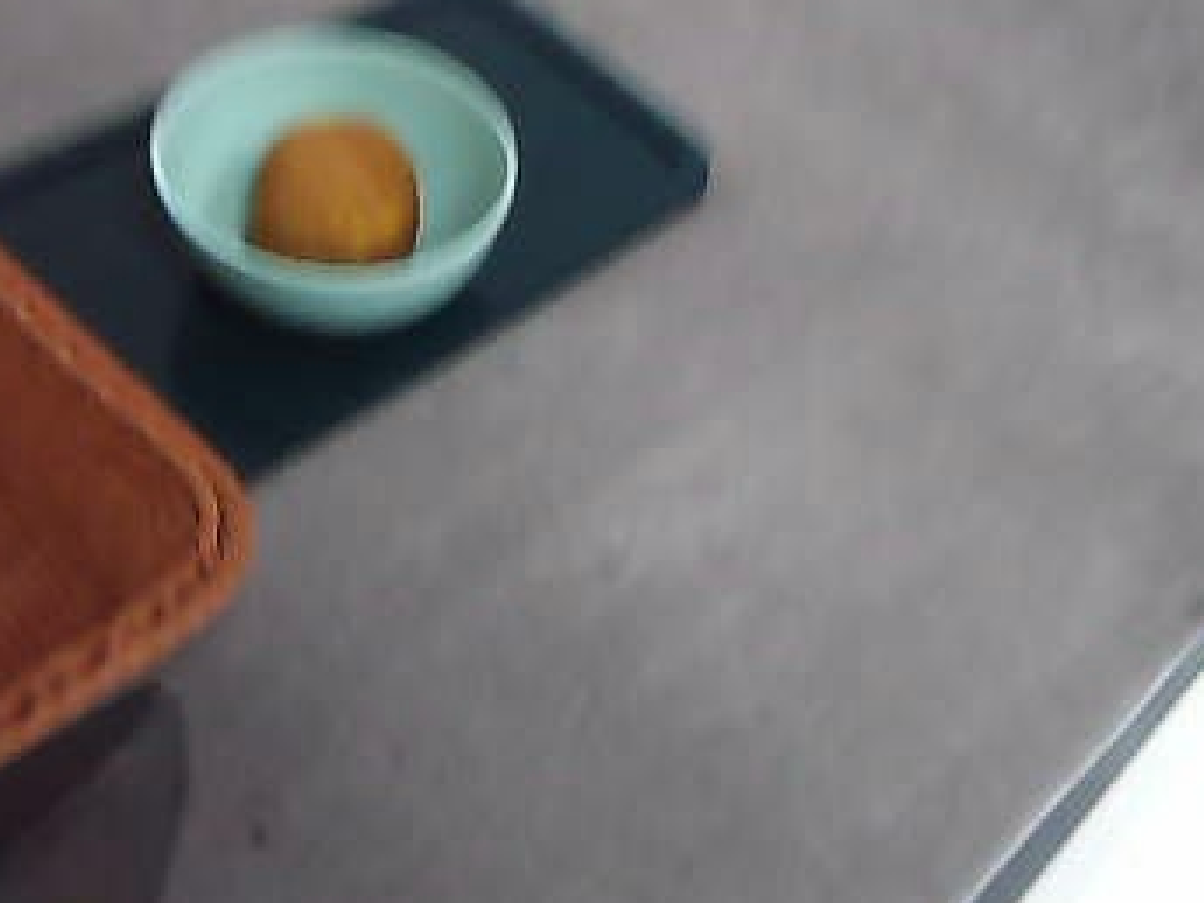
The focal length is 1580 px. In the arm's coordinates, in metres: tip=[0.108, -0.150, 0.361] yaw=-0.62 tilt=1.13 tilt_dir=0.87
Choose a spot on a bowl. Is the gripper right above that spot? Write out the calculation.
Bowl: pixel (453, 246)
Where the gripper would land: below the image
Error right in the image ≈ -0.046 m
Error up in the image ≈ 0.332 m
Image right, in the arm's axes = (cos(yaw), sin(yaw)) = (cos(-0.62), sin(-0.62)) = (0.814, -0.581)
Image up, in the arm's axes = (-sin(yaw), cos(yaw)) = (0.581, 0.814)
Move = error right * image right + error up * image up = -0.046 * (0.814, -0.581) + 0.332 * (0.581, 0.814) = (0.155, 0.297) m
New position = tip + move = (0.108, -0.150) + (0.155, 0.297) = (0.263, 0.147) m
Length of the move = sqrt(0.155^2 + 0.297^2) = 0.335 m
Lined up (within 0.02 m)? 0.335 >= 0.02, so no
